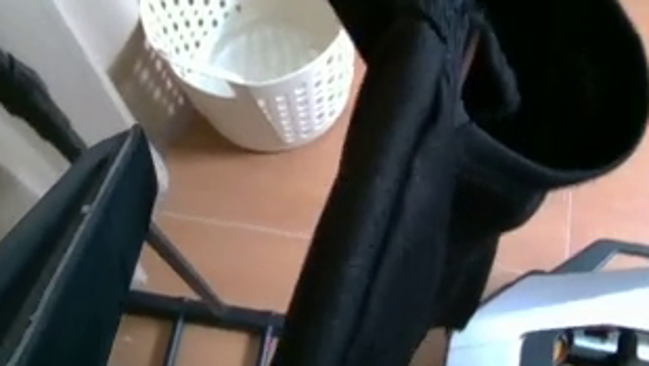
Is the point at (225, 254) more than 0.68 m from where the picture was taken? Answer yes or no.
Yes.

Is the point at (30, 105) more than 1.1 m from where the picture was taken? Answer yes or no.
No.

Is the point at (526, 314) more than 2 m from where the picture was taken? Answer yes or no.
No.

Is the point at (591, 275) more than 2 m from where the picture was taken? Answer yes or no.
No.

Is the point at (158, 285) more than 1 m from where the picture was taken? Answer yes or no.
Yes.

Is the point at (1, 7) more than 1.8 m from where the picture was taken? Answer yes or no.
No.

